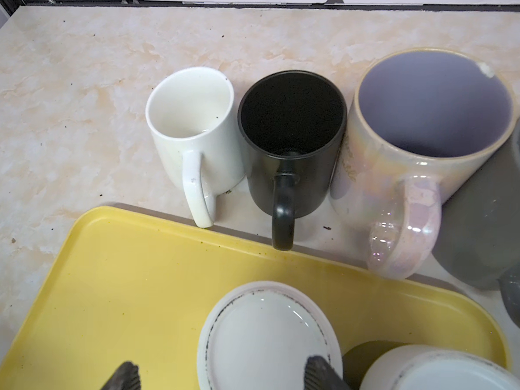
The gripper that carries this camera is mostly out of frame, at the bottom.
Q1. Find the distance between the white mug @ x=266, y=356 and the camera. Round it.
A1. About 16 centimeters.

Q2. does the gripper need to shift left to line up with the white mug @ x=266, y=356
True or false?
A2. False.

